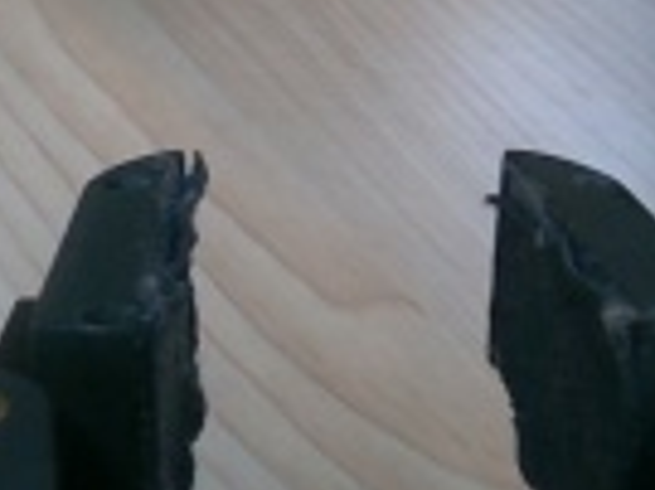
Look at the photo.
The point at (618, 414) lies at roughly 0.08 m from the camera.
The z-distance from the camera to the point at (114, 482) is 0.08 m.
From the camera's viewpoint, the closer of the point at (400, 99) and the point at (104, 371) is the point at (104, 371).
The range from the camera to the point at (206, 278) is 0.23 m.
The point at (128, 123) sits 0.23 m from the camera.
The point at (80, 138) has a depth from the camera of 0.23 m.
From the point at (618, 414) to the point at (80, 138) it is 0.18 m.
